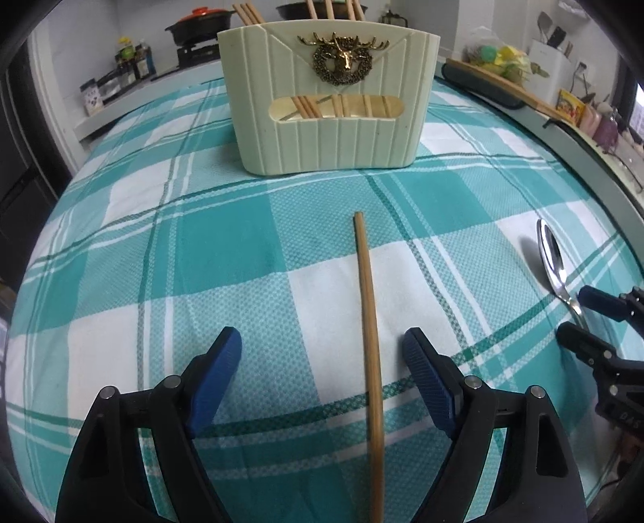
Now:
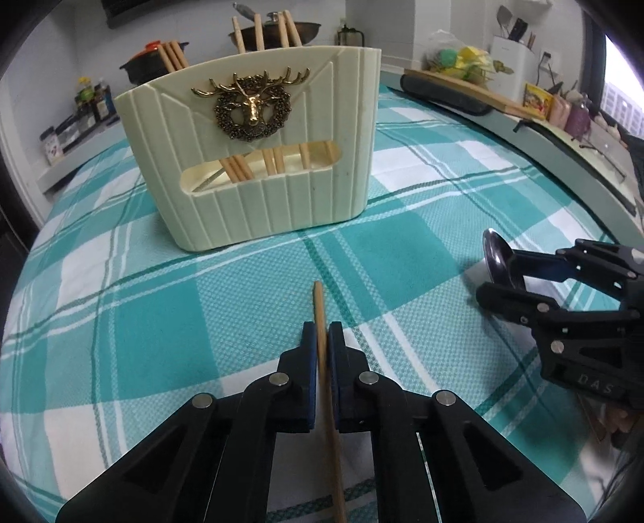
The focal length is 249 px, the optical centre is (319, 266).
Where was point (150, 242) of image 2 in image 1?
[215, 168]
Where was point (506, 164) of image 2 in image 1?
[533, 154]
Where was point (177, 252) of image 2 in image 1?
[245, 175]
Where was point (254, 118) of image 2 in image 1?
[348, 66]
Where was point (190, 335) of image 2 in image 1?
[260, 236]
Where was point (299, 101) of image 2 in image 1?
[378, 63]
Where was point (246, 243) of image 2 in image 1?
[313, 172]
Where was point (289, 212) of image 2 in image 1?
[354, 151]
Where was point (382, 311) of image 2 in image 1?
[430, 234]
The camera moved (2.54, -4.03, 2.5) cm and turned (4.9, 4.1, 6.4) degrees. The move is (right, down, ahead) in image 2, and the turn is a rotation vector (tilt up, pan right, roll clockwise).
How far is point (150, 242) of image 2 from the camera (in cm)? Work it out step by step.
Same point in image 1: (215, 168)
Lens distortion: too large to triangulate
Estimated depth: about 17.4 cm
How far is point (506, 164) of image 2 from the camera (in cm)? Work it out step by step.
Same point in image 1: (533, 154)
Lens distortion: too large to triangulate
Estimated depth: about 26.8 cm
